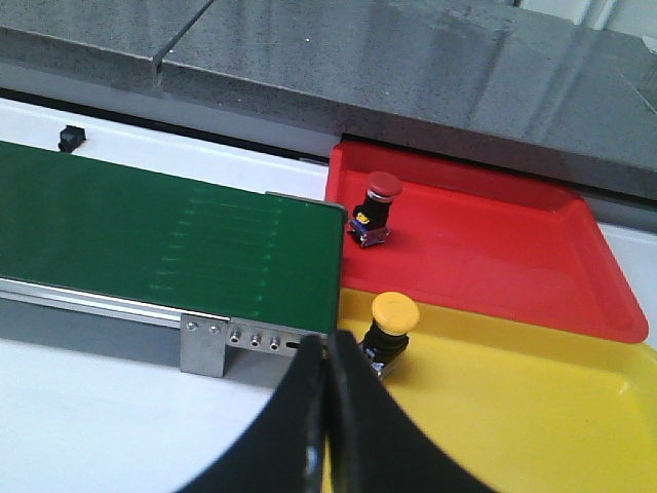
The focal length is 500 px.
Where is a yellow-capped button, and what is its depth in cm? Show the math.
Position in the image: (395, 312)
Edge pixels: (377, 295), (411, 329)
Apparent span = √((411 - 377)² + (329 - 295)²) = 48 px
True span ≈ 3.6 cm
Distance from the camera = focal length · true span / apparent span = 500 · 3.6 / 48 = 37.5 cm
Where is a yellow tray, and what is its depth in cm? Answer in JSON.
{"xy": [541, 410], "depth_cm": 42.7}
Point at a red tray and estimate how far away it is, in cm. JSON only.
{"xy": [496, 243], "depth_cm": 58.8}
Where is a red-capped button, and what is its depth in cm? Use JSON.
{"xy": [384, 184], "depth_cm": 50.3}
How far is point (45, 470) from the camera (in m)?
0.324
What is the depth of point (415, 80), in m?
0.670
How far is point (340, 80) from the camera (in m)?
0.624
